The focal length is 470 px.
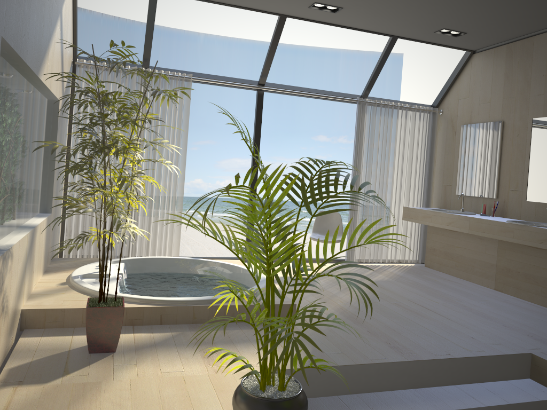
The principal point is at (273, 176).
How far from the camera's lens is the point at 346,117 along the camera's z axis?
16318 millimetres

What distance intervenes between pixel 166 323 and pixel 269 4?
3.18 meters

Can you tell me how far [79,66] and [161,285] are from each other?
8.02 ft

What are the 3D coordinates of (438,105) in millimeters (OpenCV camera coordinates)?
(2213, -957, 6351)

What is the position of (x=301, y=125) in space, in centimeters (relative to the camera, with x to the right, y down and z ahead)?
(95, -177, 1625)

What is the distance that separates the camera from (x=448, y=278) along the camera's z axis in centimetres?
550

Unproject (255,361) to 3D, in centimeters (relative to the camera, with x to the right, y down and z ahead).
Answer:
(-10, 105, 268)

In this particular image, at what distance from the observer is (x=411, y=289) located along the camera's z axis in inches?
190

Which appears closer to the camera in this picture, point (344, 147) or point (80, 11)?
point (80, 11)

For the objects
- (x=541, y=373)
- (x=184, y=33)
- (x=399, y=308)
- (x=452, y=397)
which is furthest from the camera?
(x=184, y=33)

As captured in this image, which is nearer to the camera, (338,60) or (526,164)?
(526,164)

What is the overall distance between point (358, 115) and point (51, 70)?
367cm

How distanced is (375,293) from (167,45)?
14.8 meters

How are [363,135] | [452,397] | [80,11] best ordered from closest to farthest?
[452,397], [363,135], [80,11]

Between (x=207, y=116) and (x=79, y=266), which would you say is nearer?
(x=79, y=266)

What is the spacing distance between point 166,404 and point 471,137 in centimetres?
484

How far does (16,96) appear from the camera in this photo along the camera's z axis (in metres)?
2.55

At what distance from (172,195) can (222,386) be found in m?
3.15

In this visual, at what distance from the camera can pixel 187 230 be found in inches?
617

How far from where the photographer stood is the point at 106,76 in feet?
16.4

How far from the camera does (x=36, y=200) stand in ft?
11.4

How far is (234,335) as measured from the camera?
3082mm

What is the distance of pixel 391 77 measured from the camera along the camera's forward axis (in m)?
16.3
